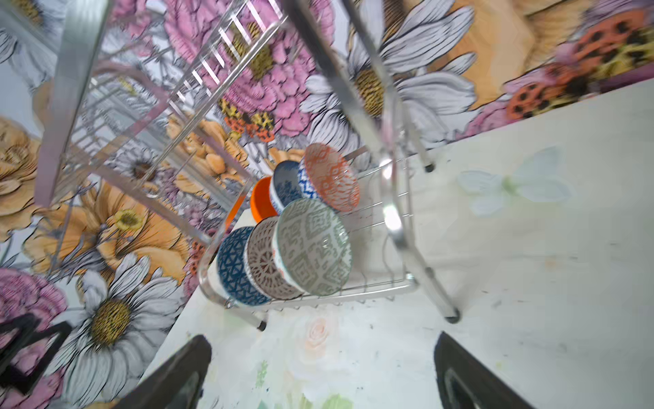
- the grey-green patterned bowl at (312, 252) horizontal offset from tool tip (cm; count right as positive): -0.9
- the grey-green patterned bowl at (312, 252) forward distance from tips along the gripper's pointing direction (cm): 20.4
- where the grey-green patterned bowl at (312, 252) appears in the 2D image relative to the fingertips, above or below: above
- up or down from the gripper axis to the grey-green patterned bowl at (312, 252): down
